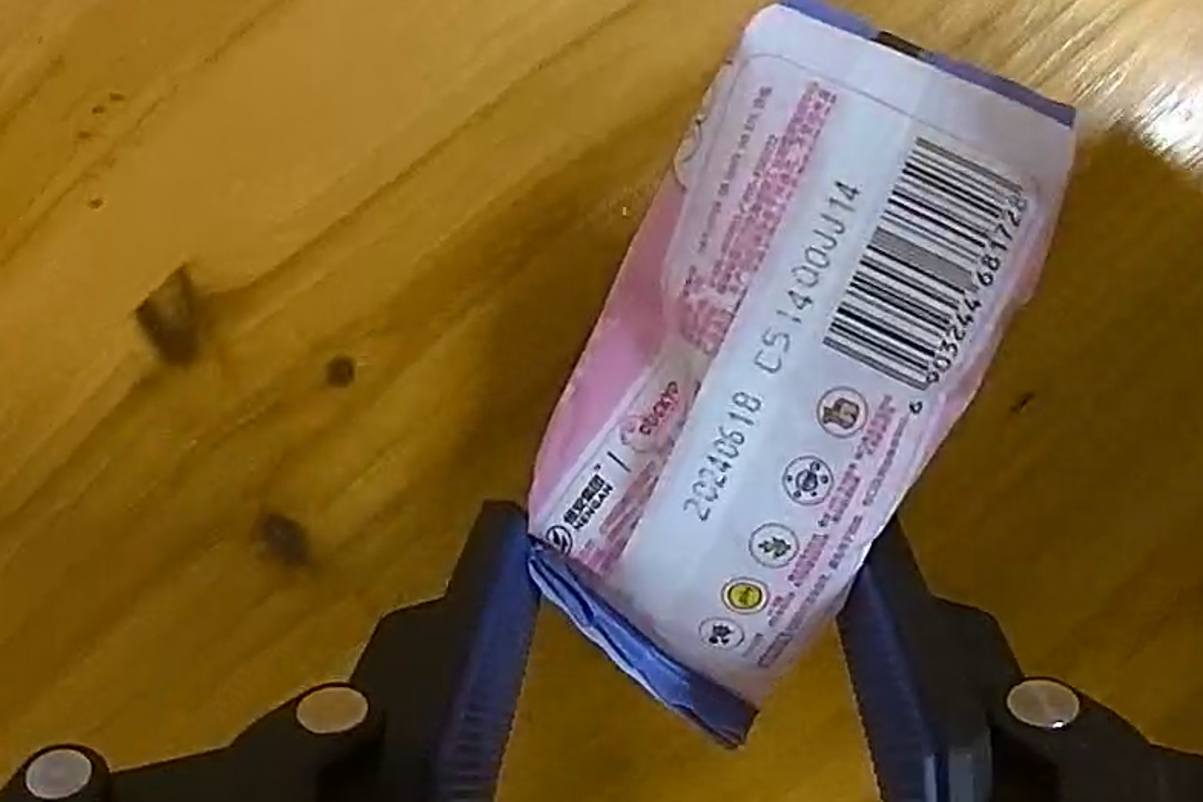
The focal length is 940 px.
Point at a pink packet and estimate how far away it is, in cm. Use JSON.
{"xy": [833, 255], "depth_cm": 9.8}
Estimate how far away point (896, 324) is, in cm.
9.7
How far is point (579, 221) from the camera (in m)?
0.176
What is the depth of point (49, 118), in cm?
18.0
